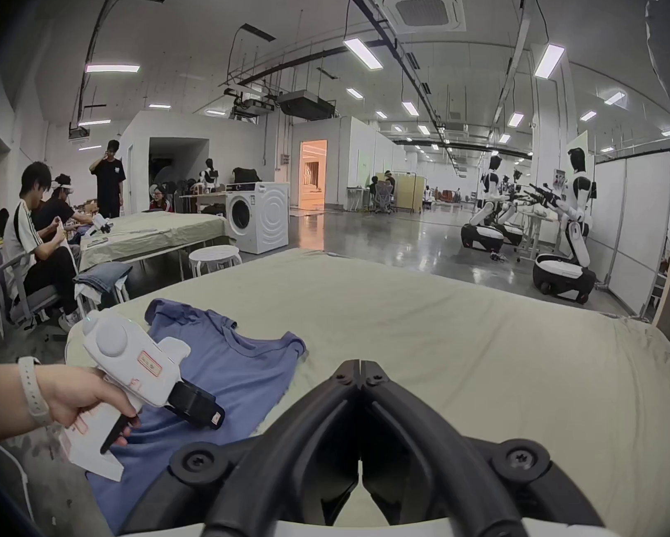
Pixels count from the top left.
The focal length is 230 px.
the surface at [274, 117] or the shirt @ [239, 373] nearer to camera The shirt @ [239, 373].
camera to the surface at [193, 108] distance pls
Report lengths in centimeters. Around 521.9 cm.
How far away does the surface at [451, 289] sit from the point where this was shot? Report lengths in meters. Around 0.806 m.
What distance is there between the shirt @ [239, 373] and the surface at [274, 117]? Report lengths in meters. Around 8.479 m.
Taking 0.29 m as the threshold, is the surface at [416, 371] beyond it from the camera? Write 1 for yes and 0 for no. 1
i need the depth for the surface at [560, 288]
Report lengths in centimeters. Around 158.4 cm.
